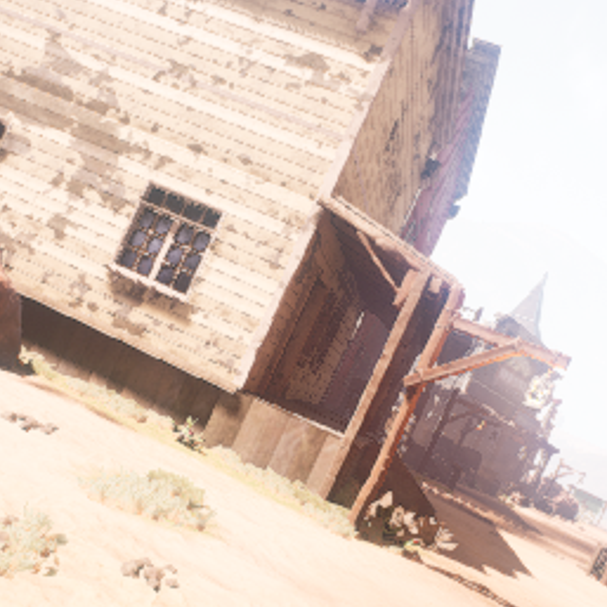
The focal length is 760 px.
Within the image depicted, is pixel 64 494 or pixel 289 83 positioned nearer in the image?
pixel 64 494

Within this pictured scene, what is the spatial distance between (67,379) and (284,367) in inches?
172

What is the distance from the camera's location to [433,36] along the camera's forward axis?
14197mm

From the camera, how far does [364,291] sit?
18079mm

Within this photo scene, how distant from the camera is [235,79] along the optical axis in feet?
39.3

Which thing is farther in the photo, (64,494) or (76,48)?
(76,48)

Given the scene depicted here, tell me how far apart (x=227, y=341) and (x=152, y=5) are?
18.1ft

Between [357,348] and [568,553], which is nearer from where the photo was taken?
[568,553]

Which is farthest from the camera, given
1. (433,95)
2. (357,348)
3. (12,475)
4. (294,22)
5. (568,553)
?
(357,348)

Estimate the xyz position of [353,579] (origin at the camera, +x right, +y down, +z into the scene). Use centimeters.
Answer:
(46, 271, 717)

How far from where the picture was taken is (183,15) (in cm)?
1228

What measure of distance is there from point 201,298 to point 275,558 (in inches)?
220

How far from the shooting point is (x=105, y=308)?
461 inches

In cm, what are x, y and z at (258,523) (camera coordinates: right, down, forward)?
(-50, 236, 782)

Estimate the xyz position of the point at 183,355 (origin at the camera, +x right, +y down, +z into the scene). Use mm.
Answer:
(-1877, 836, 11426)

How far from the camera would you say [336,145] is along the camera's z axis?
11.6 metres

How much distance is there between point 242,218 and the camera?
38.1 feet

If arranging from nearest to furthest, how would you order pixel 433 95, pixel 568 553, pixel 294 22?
pixel 294 22, pixel 433 95, pixel 568 553

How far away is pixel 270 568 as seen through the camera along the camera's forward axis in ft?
20.5

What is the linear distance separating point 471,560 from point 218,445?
458 cm

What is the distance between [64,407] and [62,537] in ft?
16.2

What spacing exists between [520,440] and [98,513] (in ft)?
133

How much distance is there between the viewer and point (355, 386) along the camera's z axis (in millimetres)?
26011
